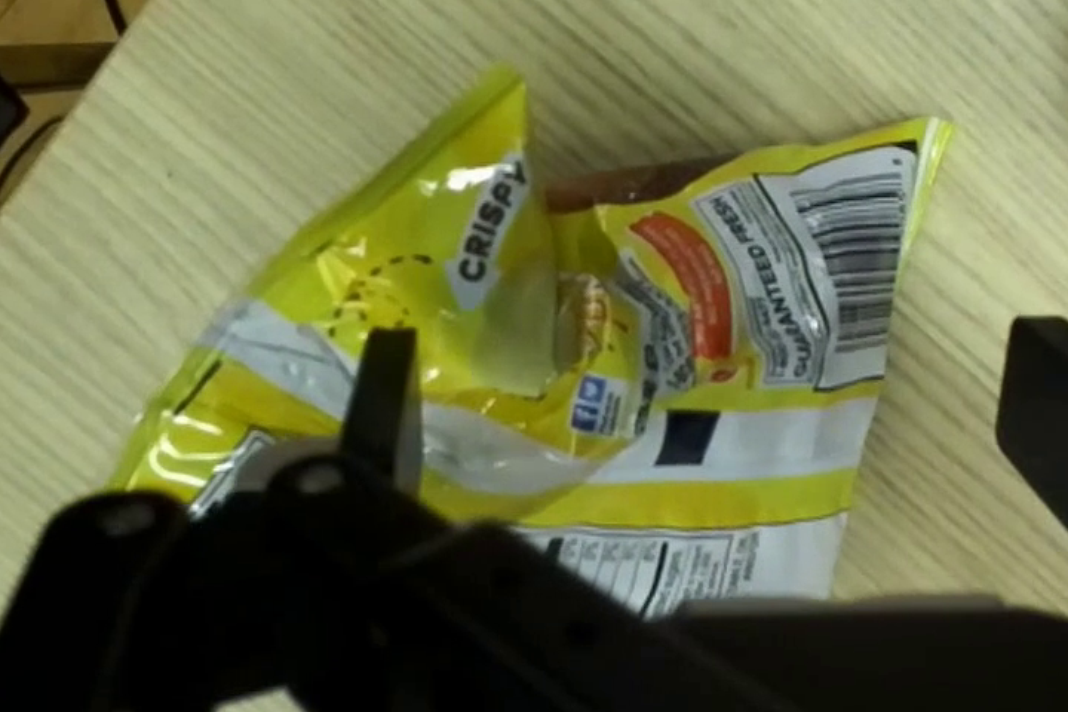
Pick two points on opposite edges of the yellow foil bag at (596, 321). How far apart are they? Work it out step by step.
Physical span: about 10.7 cm
Endpoints: (285, 249), (879, 387)
Apparent span = sqrt((879 - 285)^2 + (387 - 249)^2) = 610 px
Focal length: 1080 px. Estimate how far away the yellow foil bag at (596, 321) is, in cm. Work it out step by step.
Distance from the camera = focal length * physical span / apparent span = 1080 * 10.7 / 610 = 18.9 cm
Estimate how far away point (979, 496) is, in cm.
22.9
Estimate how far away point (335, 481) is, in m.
0.112
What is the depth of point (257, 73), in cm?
24.0
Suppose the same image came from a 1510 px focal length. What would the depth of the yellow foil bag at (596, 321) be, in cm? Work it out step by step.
Distance from the camera = focal length * physical span / apparent span = 1510 * 10.7 / 610 = 26.5 cm
